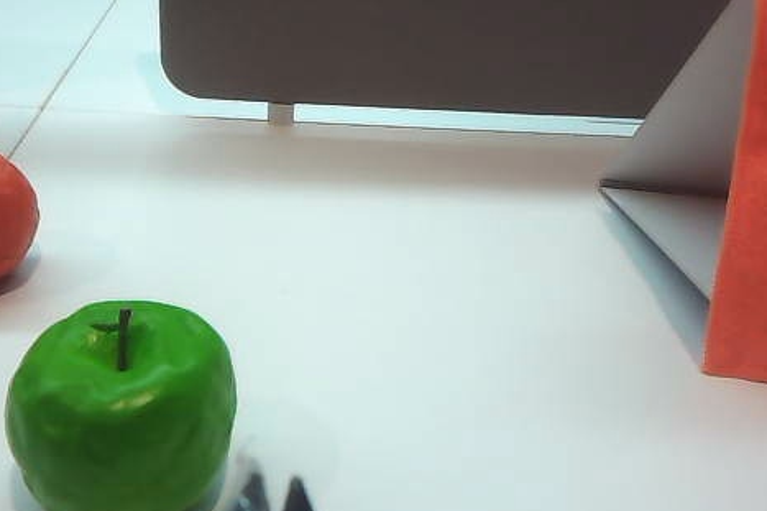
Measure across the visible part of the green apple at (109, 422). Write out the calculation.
Actual span ≈ 7.6 cm
Edge pixels: (5, 422), (234, 422)
Span in the image = 234 − 5 = 229 px
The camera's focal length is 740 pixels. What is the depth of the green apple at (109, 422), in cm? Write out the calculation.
Distance = focal length × actual span ÷ span in the image = 740 × 7.6 ÷ 229 = 24.6 cm
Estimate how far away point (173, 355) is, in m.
0.262
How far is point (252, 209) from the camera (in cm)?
51.0
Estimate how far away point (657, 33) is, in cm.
65.1
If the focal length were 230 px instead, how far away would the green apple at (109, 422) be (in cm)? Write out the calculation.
Distance = focal length × actual span ÷ span in the image = 230 × 7.6 ÷ 229 = 7.6 cm
